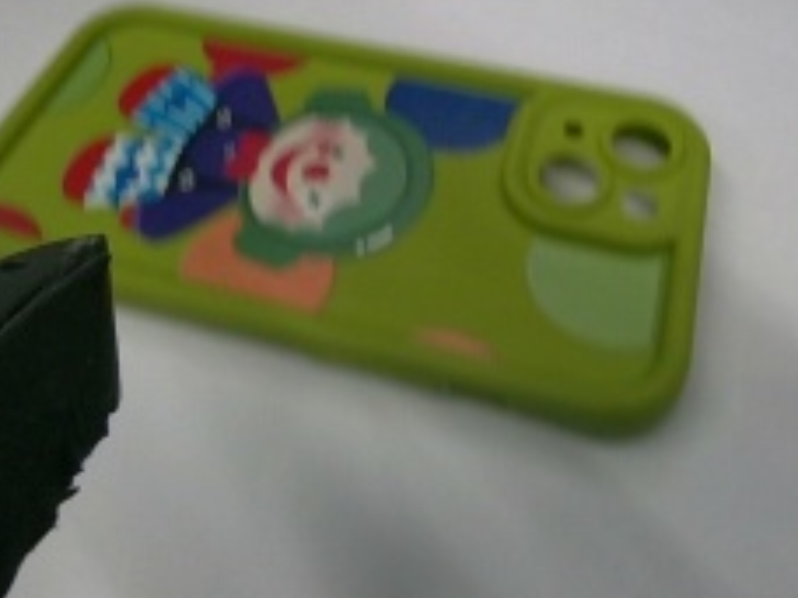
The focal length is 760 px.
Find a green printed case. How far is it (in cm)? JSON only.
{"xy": [411, 211], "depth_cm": 15.2}
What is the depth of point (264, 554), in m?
0.126
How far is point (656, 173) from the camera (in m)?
0.154
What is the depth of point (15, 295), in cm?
7.2
